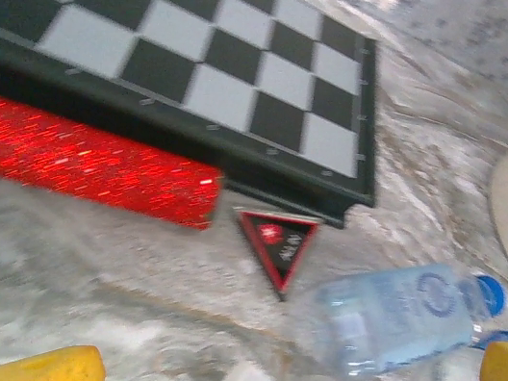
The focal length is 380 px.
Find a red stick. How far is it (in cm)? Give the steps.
Position in the image: (88, 169)
Endpoints: (77, 196), (99, 130)
Span in the image = sqrt((99 - 77)^2 + (196 - 130)^2) = 70 px
Real span ≈ 3.6 cm
Depth = focal length * real span / span in the image = 380 * 3.6 / 70 = 19.5 cm
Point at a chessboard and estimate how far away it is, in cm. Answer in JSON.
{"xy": [233, 70], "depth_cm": 25.2}
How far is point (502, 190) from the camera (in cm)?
37.9
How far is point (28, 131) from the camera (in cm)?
18.1
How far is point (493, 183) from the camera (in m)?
0.400
